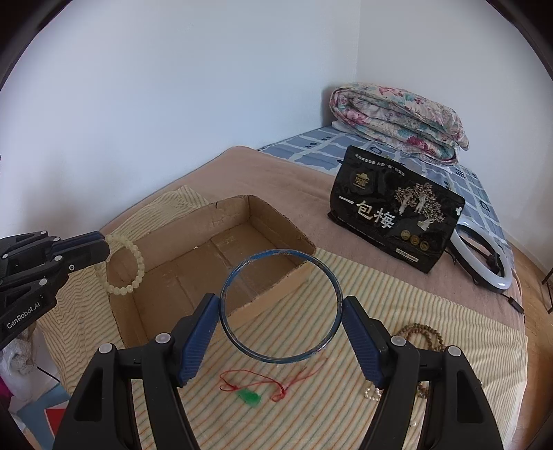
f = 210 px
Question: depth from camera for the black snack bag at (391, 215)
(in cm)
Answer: 33.2 cm

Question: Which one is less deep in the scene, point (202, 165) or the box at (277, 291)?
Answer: the box at (277, 291)

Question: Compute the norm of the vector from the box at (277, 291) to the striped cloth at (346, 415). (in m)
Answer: 0.172 m

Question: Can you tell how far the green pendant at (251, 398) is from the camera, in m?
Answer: 0.184 m

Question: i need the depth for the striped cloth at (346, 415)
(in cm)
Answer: 16.7 cm

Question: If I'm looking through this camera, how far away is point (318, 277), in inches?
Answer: 12.2 in

